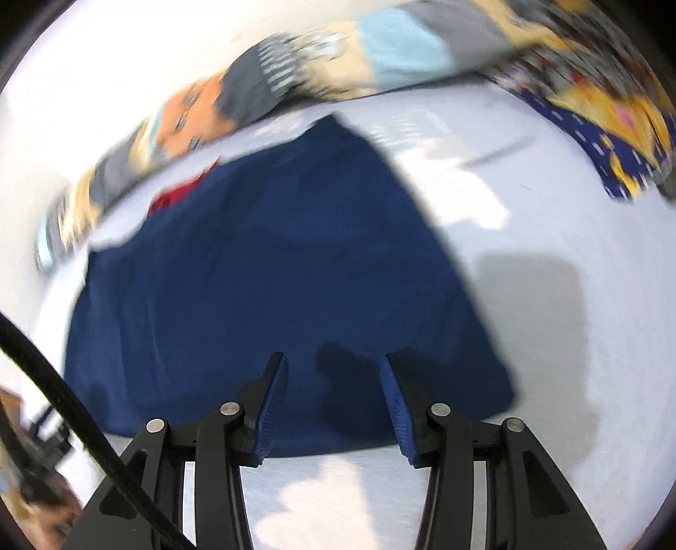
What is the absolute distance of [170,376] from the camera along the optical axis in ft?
0.515

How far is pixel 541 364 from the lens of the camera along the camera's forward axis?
0.118 meters

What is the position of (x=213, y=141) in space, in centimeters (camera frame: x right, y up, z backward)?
(-24.9, 30.9, -43.0)

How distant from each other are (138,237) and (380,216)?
0.332 meters

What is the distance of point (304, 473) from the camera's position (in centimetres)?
12.7

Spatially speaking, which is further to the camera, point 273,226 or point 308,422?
point 273,226

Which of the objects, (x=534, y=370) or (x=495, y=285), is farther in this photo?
(x=495, y=285)

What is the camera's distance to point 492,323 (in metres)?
0.140

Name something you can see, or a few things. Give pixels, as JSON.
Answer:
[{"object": "black cable", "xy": [63, 401]}]

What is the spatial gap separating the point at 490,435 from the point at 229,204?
269 mm

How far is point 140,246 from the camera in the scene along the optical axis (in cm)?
26.8

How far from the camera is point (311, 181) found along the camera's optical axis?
0.714 feet

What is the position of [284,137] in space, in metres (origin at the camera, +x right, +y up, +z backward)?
(-0.075, 0.232, -0.339)

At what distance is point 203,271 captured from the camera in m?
0.202

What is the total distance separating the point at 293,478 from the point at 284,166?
269 mm

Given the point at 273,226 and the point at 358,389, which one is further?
the point at 273,226

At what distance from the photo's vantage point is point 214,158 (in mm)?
384

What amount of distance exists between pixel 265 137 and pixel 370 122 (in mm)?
178
